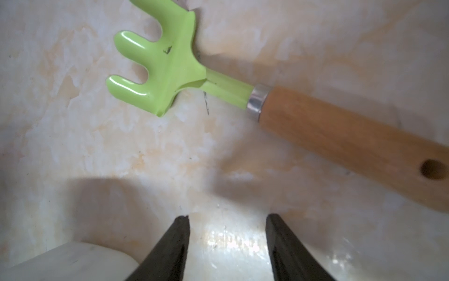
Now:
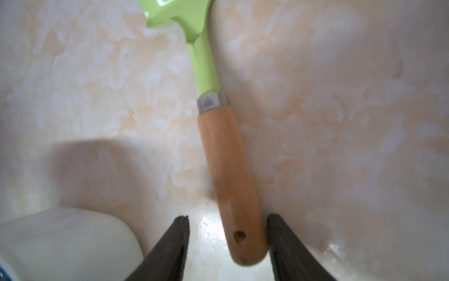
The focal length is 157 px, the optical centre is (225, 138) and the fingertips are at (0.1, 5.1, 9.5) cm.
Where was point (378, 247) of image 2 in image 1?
out of view
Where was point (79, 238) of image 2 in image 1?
out of view
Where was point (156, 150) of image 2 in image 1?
[165, 192]
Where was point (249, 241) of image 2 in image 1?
out of view
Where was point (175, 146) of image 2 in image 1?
[183, 189]
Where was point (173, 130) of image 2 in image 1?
[181, 174]
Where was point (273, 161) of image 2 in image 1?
[278, 210]
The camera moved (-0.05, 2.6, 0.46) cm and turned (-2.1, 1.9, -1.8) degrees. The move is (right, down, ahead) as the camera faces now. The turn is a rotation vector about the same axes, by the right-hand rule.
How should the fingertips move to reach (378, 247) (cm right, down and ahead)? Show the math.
In image 1: out of view, so can't triangulate
Estimated depth ≈ 8.2 cm
Right of the camera ≈ 8.0 cm
Down from the camera ≈ 5.3 cm
From the fingertips = (right, down, depth) - fingertips = (8.0, 5.3, 8.2) - (0.1, 5.1, 9.5) = (7.9, 0.2, -1.3) cm
Would closing now pinch that exact spot? no
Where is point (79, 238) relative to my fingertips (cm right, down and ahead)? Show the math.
In image 1: out of view, so can't triangulate
Estimated depth ≈ 10.7 cm
Right of the camera ≈ -10.0 cm
Down from the camera ≈ 6.4 cm
From the fingertips = (right, down, depth) - fingertips = (-10.0, 6.4, 10.7) - (0.1, 5.1, 9.5) = (-10.1, 1.3, 1.2) cm
Would closing now pinch that exact spot? no
